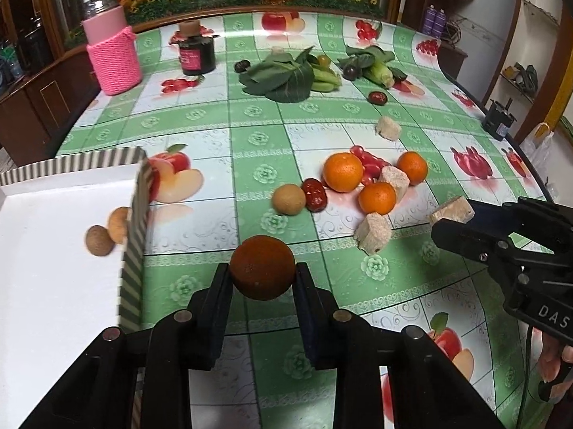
**Question:** Does moving the beige round chunk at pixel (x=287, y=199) to where the rough brown fruit at pixel (x=263, y=264) is mean moving it farther from the camera or closer to the camera?
**Answer:** Closer.

**Question:** Would you say the rough brown fruit at pixel (x=263, y=264) is narrower than 0.01 m? Write 1 for yes and 0 for no.
**Answer:** 0

**Question:** In the robot's view, is the beige round chunk narrower than 0.06 m? Write 1 for yes and 0 for no.
**Answer:** 1

**Question:** From the camera's point of view, does the red date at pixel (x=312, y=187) need to move closer or farther to get to the rough brown fruit at pixel (x=263, y=264)?
**Answer:** Closer.

